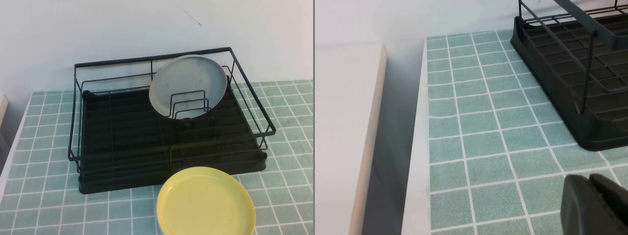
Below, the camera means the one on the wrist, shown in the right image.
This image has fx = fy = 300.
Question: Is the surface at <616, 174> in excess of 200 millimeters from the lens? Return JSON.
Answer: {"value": true}

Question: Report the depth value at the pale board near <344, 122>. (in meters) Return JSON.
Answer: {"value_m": 0.431}

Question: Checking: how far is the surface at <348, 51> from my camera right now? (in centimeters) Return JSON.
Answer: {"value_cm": 61.3}

